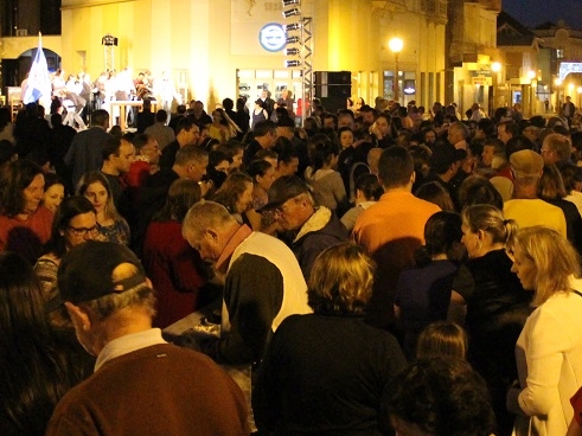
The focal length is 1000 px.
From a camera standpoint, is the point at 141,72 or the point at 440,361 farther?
the point at 141,72

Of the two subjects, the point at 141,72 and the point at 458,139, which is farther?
the point at 141,72

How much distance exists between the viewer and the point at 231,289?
15.2 feet

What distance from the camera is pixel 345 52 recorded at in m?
33.9

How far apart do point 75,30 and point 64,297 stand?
3899cm

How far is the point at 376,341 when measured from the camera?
12.8ft

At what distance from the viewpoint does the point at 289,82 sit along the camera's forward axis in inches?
1251

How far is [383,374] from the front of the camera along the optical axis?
3840 mm

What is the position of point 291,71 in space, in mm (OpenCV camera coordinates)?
(-2, -4687, 31690)

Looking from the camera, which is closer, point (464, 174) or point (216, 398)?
point (216, 398)

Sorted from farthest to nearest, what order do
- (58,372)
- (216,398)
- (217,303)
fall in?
1. (217,303)
2. (58,372)
3. (216,398)

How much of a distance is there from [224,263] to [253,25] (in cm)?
2726

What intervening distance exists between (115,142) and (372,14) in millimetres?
29480

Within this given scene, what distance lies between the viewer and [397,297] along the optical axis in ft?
18.1

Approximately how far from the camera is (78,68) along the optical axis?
39.8 m

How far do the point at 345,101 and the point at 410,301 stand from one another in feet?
75.5

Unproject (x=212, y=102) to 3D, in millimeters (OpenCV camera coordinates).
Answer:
(-2536, -3744, 32069)

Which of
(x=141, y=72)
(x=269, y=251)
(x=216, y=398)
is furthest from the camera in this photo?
(x=141, y=72)

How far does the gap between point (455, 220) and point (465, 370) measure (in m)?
2.67

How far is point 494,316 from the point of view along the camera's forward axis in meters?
4.96

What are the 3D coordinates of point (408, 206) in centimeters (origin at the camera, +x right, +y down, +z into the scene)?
(75, -7, 639)

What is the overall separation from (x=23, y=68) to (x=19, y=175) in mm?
39741

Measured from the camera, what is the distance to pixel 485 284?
5027mm
